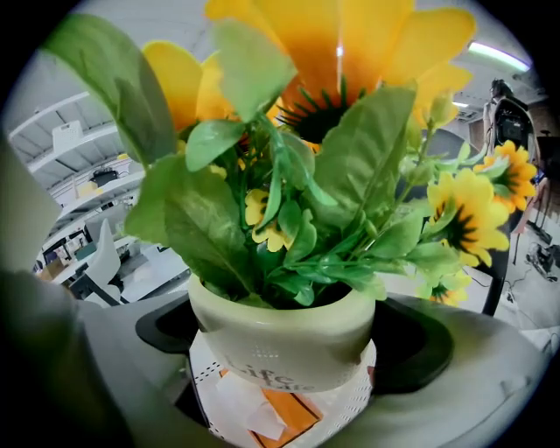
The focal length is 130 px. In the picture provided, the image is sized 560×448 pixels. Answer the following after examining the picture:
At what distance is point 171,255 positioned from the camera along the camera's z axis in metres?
0.910

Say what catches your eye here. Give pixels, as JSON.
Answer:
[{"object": "pale pot", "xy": [280, 337]}, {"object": "flat orange packet", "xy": [296, 417]}]

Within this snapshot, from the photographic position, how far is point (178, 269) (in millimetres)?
985
